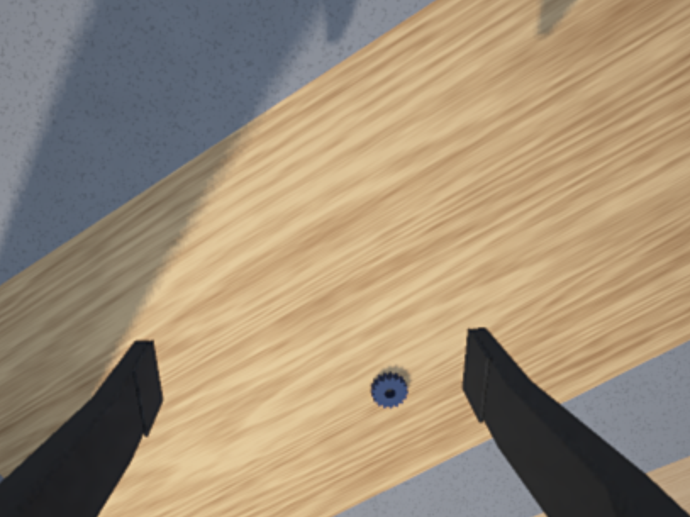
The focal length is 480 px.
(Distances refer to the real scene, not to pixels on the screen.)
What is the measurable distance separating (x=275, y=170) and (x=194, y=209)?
5.8 cm

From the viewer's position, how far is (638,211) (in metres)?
0.326

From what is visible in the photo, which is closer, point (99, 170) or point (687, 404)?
point (99, 170)

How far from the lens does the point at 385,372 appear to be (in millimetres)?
353

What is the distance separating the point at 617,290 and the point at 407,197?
16.8cm

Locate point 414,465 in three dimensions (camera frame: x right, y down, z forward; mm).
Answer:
(55, 165, 387)

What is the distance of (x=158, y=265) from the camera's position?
0.307m

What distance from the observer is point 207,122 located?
279mm

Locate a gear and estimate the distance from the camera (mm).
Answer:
(387, 383), 347 mm

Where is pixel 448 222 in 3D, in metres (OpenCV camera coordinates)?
(0.067, -0.023, 0.316)

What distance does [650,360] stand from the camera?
0.371 metres

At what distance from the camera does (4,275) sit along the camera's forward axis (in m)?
0.300

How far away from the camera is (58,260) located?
0.983ft

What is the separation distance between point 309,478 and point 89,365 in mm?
190

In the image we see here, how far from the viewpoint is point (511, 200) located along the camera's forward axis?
31.5 cm

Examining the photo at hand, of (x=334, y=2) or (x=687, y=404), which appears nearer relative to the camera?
(x=334, y=2)

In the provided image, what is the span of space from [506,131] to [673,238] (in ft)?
0.473
